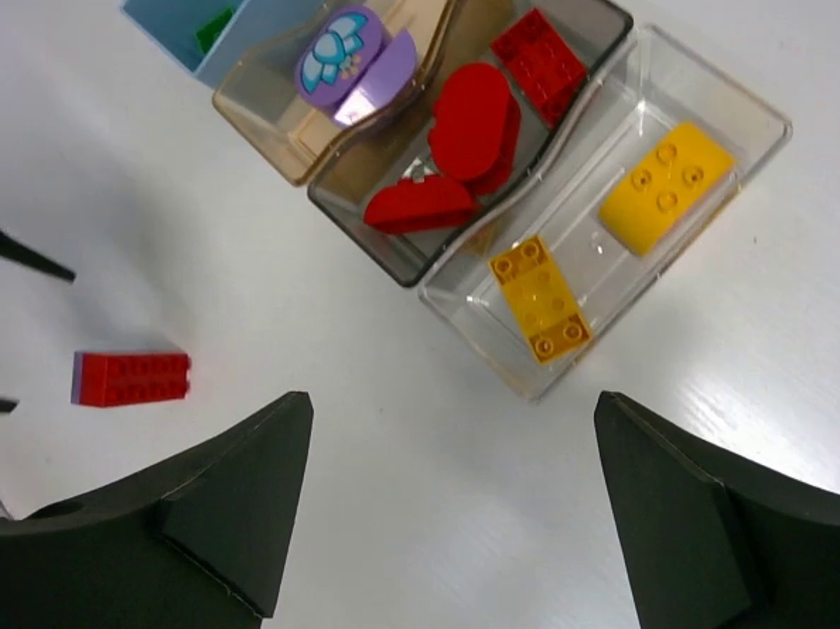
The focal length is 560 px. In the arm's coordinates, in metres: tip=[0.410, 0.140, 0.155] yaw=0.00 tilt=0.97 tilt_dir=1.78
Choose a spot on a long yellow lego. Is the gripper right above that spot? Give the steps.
Long yellow lego: pixel (555, 328)
Spot straight below the gripper: (542, 386)
Offset right in the image ≈ 0.011 m
Offset up in the image ≈ 0.031 m
Image right, in the arm's axes = (cos(yaw), sin(yaw)) = (cos(0.00), sin(0.00)) = (1.000, 0.000)
Image up, in the arm's axes = (-sin(yaw), cos(yaw)) = (0.000, 1.000)
Move = offset right × image right + offset up × image up = 0.011 × (1.000, 0.000) + 0.031 × (0.000, 1.000) = (0.011, 0.031) m
Target = tip + move = (0.410, 0.140) + (0.011, 0.031) = (0.421, 0.171) m
Length of the move = √(0.011² + 0.031²) = 0.033 m
Lined up (within 0.02 m)? 0.033 ≥ 0.02, so no
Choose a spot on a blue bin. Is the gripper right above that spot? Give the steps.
Blue bin: pixel (167, 7)
Spot straight below the gripper: (542, 386)
Offset right in the image ≈ -0.213 m
Offset up in the image ≈ 0.228 m
Image right, in the arm's axes = (cos(yaw), sin(yaw)) = (cos(0.00), sin(0.00)) = (1.000, 0.000)
Image up, in the arm's axes = (-sin(yaw), cos(yaw)) = (0.000, 1.000)
Move = offset right × image right + offset up × image up = -0.213 × (1.000, 0.000) + 0.228 × (0.000, 1.000) = (-0.213, 0.228) m
Target = tip + move = (0.410, 0.140) + (-0.213, 0.228) = (0.197, 0.368) m
Length of the move = √((-0.213)² + 0.228²) = 0.312 m
Lined up (within 0.02 m)? 0.312 ≥ 0.02, so no
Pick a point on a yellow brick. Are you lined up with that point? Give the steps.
Yellow brick: pixel (686, 163)
Spot straight below the gripper: (542, 386)
Offset right in the image ≈ 0.075 m
Offset up in the image ≈ 0.104 m
Image right, in the arm's axes = (cos(yaw), sin(yaw)) = (cos(0.00), sin(0.00)) = (1.000, 0.000)
Image up, in the arm's axes = (-sin(yaw), cos(yaw)) = (0.000, 1.000)
Move = offset right × image right + offset up × image up = 0.075 × (1.000, 0.000) + 0.104 × (0.000, 1.000) = (0.075, 0.104) m
Target = tip + move = (0.410, 0.140) + (0.075, 0.104) = (0.485, 0.244) m
Length of the move = √(0.075² + 0.104²) = 0.128 m
Lined up (within 0.02 m)? 0.128 ≥ 0.02, so no
